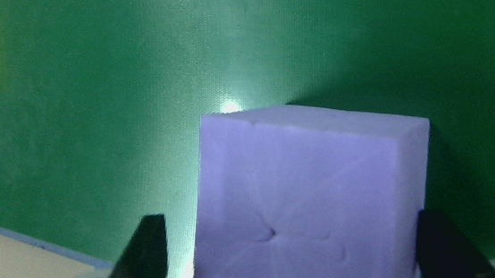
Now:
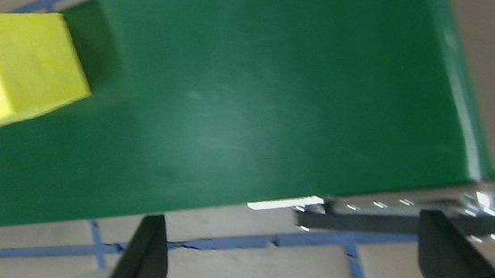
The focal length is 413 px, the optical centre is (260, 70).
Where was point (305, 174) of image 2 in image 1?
out of view
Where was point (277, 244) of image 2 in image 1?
out of view
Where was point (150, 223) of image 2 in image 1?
on the gripper
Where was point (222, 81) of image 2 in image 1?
hidden
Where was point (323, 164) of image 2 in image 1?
out of view
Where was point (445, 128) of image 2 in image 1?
out of view
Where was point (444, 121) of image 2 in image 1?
out of view
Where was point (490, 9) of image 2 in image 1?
out of view
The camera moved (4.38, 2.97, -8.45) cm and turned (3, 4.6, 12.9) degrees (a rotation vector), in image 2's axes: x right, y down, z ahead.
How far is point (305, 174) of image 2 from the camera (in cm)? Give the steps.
Same point in image 1: out of view, so can't triangulate
Depth by eye: about 23.7 cm
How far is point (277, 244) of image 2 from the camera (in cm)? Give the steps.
Same point in image 1: out of view, so can't triangulate
Depth by eye: about 32.1 cm
